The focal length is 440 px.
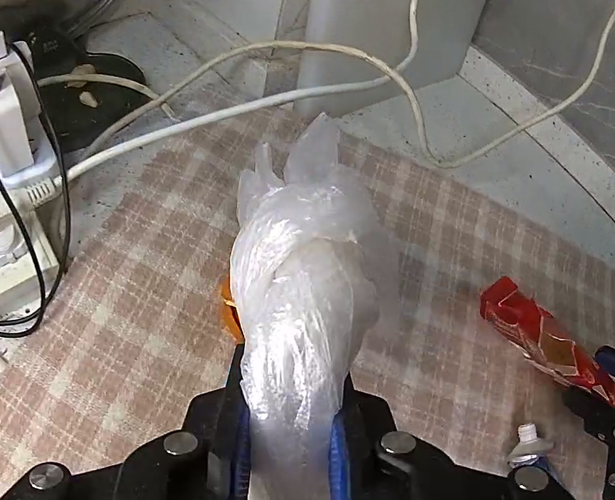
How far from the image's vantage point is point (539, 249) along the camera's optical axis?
1.149 feet

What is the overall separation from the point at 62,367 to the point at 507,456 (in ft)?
0.917

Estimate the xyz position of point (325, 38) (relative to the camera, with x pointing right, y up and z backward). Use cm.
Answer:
(1.5, 16.2, -31.1)

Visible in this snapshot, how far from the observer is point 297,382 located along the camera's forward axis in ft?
0.302

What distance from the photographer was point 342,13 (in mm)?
299

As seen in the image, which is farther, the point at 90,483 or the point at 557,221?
the point at 557,221

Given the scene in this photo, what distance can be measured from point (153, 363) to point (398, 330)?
0.154 m

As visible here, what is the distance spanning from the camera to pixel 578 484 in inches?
9.38

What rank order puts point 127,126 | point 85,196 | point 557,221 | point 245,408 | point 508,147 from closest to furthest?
point 245,408, point 85,196, point 127,126, point 557,221, point 508,147

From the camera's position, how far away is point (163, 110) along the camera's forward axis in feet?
1.094

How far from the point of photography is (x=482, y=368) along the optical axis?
0.910ft

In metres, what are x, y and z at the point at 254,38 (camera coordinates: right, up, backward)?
(-0.045, 0.186, -0.354)

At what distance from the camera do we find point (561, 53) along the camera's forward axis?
1.315 feet

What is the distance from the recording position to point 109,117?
32.2cm

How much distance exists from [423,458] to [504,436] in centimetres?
22.8

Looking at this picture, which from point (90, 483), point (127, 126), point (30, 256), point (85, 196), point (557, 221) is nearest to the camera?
point (90, 483)

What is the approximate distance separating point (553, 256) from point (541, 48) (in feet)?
0.824

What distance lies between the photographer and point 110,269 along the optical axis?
251 mm

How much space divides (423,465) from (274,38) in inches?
13.47

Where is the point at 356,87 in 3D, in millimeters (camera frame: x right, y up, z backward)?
(32, 105, -269)

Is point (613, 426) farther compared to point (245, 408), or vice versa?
point (613, 426)

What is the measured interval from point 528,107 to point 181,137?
395 mm

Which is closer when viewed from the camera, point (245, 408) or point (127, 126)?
point (245, 408)
